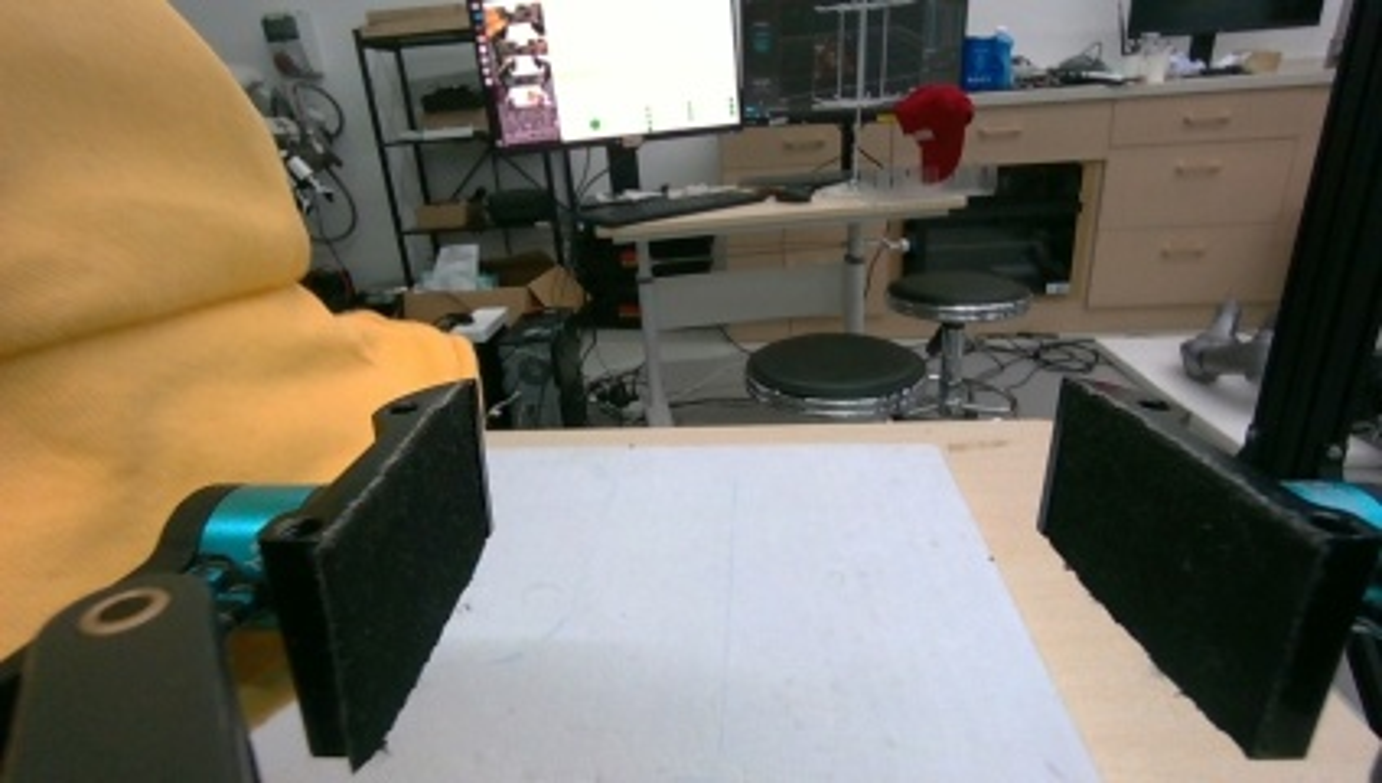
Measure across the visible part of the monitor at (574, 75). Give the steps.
True size: about 61.5 cm
Opposite edges: (480, 75), (738, 75)
Apparent size = 738 - 480 = 258 px
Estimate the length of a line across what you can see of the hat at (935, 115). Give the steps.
True size: about 18.2 cm
Opposite edges: (923, 86), (957, 164)
Apparent size = sqrt((957 - 923)^2 + (164 - 86)^2) = 85 px
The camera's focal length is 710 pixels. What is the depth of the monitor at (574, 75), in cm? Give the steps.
Distance from the camera = focal length * true size / apparent size = 710 * 61.5 / 258 = 169.2 cm
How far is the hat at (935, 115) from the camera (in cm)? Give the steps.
Distance from the camera = focal length * true size / apparent size = 710 * 18.2 / 85 = 152.0 cm
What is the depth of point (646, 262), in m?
1.926
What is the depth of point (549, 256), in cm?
307.1
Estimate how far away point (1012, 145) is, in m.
2.423
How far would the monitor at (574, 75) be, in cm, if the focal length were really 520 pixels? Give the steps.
Distance from the camera = focal length * true size / apparent size = 520 * 61.5 / 258 = 124.0 cm
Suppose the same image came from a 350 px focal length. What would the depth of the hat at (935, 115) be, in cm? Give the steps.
Distance from the camera = focal length * true size / apparent size = 350 * 18.2 / 85 = 74.9 cm
